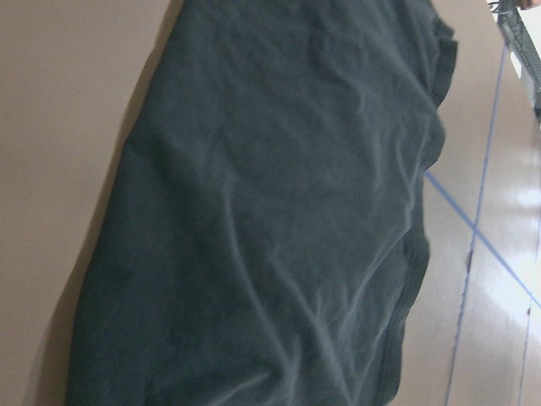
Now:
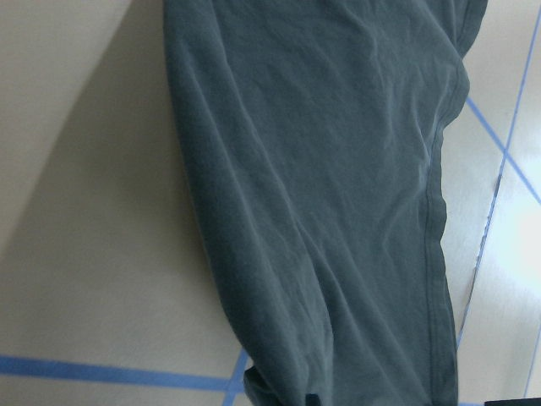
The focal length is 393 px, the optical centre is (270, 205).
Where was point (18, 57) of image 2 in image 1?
out of view
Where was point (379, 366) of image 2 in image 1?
out of view
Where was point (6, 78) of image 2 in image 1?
out of view
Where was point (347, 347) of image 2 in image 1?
out of view
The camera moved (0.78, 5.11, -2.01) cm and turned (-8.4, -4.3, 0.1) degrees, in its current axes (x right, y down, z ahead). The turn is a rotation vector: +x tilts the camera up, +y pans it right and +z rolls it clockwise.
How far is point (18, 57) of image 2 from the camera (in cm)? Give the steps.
Match in image 1: out of view, so can't triangulate
Depth by eye ~ 19.8 cm
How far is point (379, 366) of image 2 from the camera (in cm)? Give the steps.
Match in image 1: out of view, so can't triangulate
Depth by eye ~ 35.3 cm
